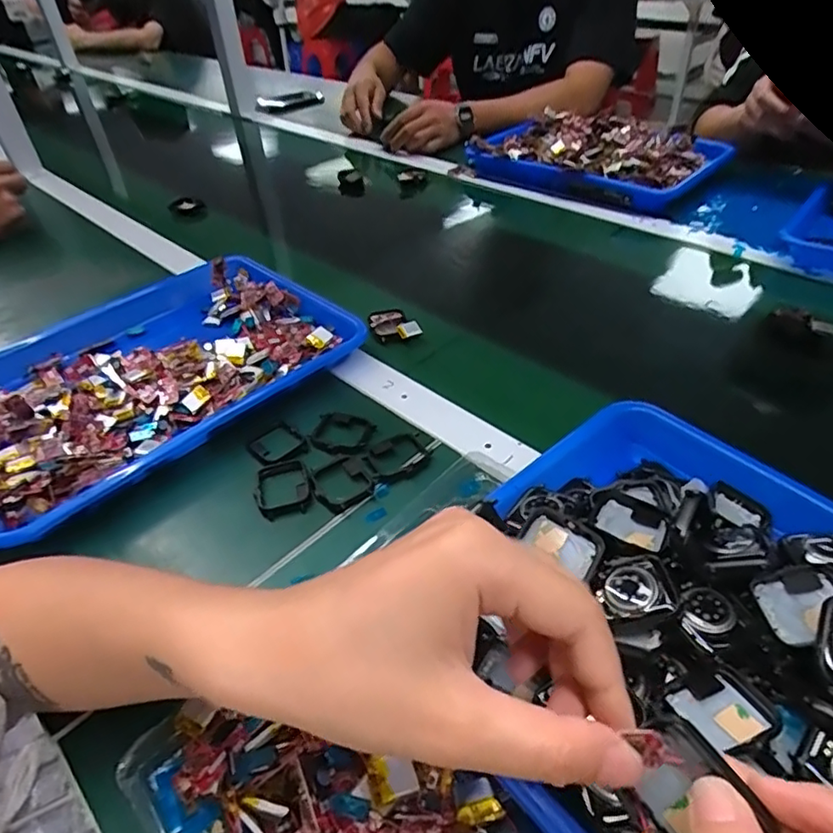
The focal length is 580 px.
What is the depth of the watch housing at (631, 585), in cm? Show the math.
Edge pixels: (596, 593), (675, 593)
Actual size: about 3.9 cm
Size in the image = 675 - 596 = 79 px
Depth = focal length * actual size / size in the image = 580 * 3.9 / 79 = 28.6 cm
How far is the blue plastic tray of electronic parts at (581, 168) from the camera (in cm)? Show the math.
Edge pixels: (471, 138), (698, 185)
Actual size: about 33.7 cm
Size in the image = sqrt((698 - 471)^2 + (185 - 138)^2) = 232 px
Depth = focal length * actual size / size in the image = 580 * 33.7 / 232 = 84.2 cm
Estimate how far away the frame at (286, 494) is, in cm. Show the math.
Edge pixels: (253, 497), (311, 481)
Actual size: about 4.2 cm
Size in the image = sqrt((311 - 253)^2 + (497 - 481)^2) = 60 px
Depth = focal length * actual size / size in the image = 580 * 4.2 / 60 = 40.6 cm
